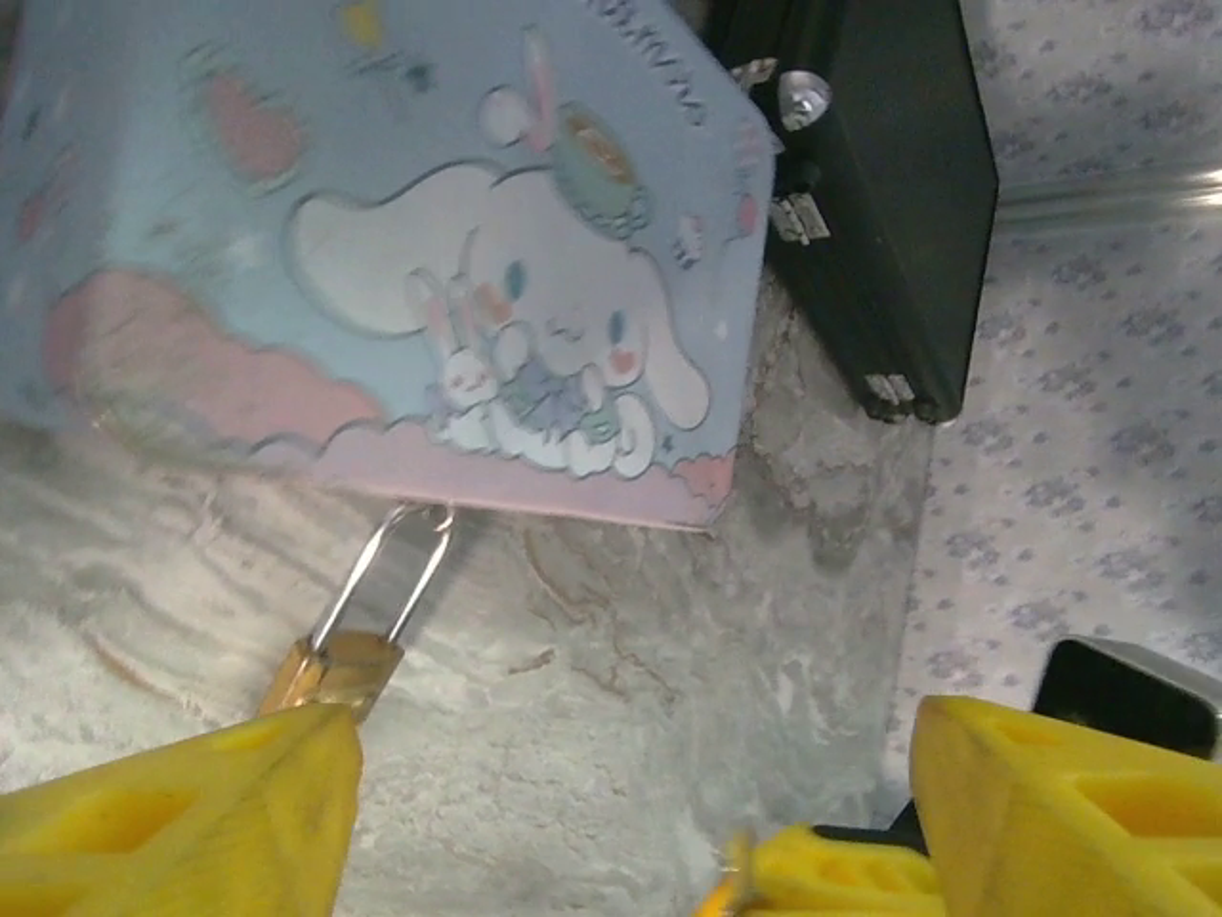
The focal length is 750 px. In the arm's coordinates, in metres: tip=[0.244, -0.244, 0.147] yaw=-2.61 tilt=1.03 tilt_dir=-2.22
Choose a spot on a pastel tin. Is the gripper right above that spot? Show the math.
Pastel tin: at (382, 249)
Spot straight below the gripper: (126, 576)
Error right in the image ≈ 0.013 m
Error up in the image ≈ 0.065 m
Image right, in the arm's axes = (cos(yaw), sin(yaw)) = (cos(-2.61), sin(-2.61)) = (-0.862, -0.507)
Image up, in the arm's axes = (-sin(yaw), cos(yaw)) = (0.507, -0.862)
Move = error right × image right + error up × image up = 0.013 × (-0.862, -0.507) + 0.065 × (0.507, -0.862) = (0.022, -0.063) m
New position = tip + move = (0.244, -0.244) + (0.022, -0.063) = (0.266, -0.307) m
Distance to move = √(0.022² + (-0.063)²) = 0.067 m
Lined up (within 0.02 m)? 0.067 ≥ 0.02, so no
